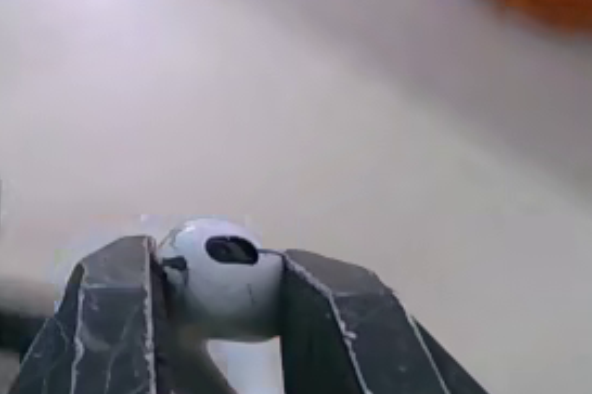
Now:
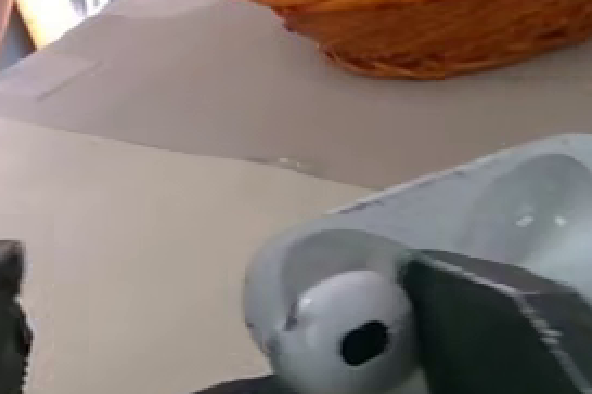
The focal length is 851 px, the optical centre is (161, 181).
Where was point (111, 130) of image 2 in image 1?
out of view
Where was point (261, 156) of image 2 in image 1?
[373, 61]
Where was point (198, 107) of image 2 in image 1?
out of view
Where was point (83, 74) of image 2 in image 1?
out of view
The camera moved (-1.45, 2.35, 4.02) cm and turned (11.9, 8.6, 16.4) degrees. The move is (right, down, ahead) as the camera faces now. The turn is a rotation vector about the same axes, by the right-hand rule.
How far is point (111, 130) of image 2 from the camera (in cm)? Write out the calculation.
Match in image 1: out of view, so can't triangulate
Depth by eye ≈ 51.7 cm
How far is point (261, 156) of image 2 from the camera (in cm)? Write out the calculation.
Match in image 1: (373, 61)
Lens distortion: small
With the camera's turn undone = (373, 61) rotated by (-11.9, -8.6, -16.4) degrees = (225, 202)
Parallax in y = 202 - 156 = 46 px
Pixels from centre = 202 - 181 = 21 px
Depth = (focal length * move down - pixels from centre * move ahead) / parallax = (851 * 2.35 - 21 * 4.02) / 46 = (1999.85 - 84.42) / 46 = 1915.43 / 46 = 41.6 cm
